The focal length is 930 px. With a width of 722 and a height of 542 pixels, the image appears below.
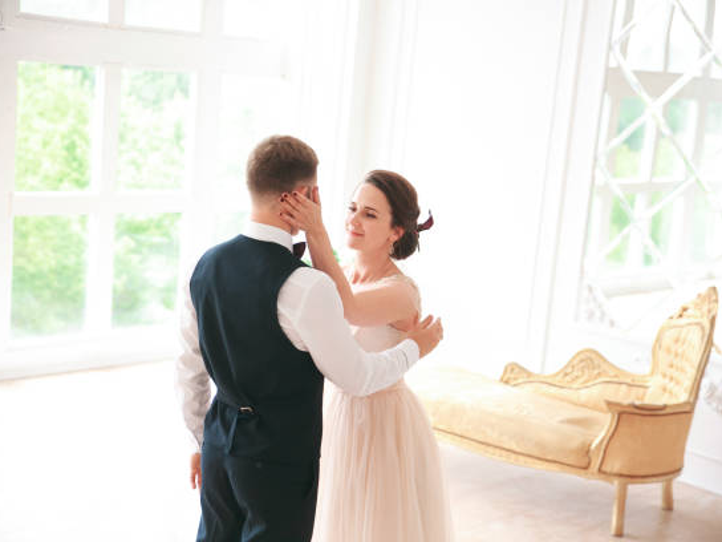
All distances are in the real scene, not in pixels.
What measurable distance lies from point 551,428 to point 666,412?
46cm

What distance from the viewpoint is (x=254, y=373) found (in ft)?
6.71

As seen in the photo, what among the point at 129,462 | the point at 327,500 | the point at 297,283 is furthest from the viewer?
the point at 129,462

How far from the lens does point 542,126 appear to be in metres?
4.89

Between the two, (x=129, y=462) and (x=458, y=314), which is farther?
(x=458, y=314)

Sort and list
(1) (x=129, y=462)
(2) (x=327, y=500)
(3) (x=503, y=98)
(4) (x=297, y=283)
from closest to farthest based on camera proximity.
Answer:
1. (4) (x=297, y=283)
2. (2) (x=327, y=500)
3. (1) (x=129, y=462)
4. (3) (x=503, y=98)

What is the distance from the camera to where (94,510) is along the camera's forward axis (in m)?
3.60

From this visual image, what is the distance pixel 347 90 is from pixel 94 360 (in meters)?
2.22

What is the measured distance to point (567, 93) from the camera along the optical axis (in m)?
4.75

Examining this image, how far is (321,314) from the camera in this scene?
6.48ft

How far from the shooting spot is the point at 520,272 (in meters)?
5.02

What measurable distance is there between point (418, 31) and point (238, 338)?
12.7 feet

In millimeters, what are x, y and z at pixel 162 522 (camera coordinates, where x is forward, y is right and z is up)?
(3563, -762, -965)

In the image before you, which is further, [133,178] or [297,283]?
[133,178]

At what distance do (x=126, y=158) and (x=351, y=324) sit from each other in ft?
10.4

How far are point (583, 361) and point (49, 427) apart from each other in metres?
2.56

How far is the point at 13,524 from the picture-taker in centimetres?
343

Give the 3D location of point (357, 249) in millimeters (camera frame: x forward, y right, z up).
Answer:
(2764, -10, 65)

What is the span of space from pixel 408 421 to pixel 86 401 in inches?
102

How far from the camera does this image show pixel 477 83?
17.2 feet

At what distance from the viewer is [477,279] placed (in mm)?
5265

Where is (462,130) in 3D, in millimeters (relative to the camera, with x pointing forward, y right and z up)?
(5319, 581, 801)

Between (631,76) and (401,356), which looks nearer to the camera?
(401,356)
